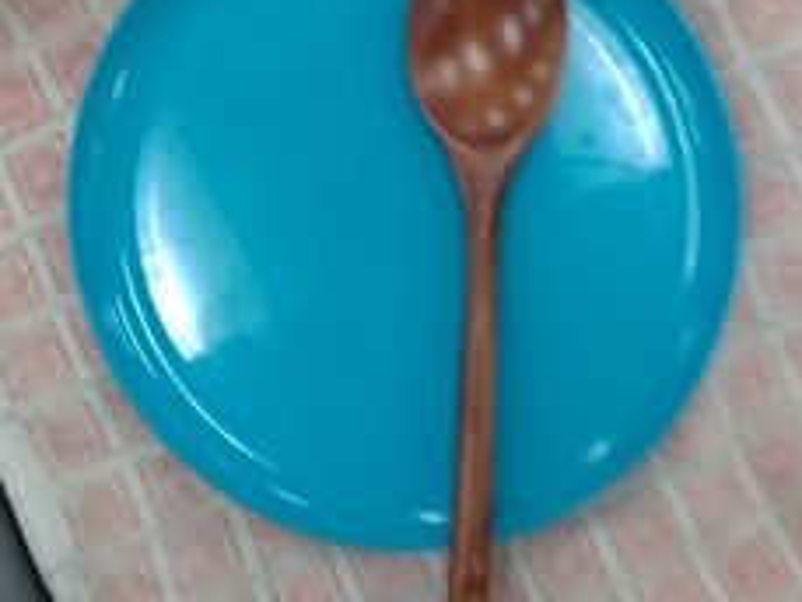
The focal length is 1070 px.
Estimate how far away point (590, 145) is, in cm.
28.6
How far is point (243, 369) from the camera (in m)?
0.287
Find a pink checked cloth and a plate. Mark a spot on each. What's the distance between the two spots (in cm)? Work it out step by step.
Pink checked cloth: pixel (782, 565), depth ≈ 28.2 cm
Plate: pixel (267, 215), depth ≈ 28.9 cm
Gap in the image plane ≈ 16.5 cm
Depth gap = 28.9 - 28.2 = 0.7 cm
Total distance = √(gap in the image plane² + depth gap²) = √(16.5² + 0.7²) = 16.5 cm
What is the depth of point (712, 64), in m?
0.284
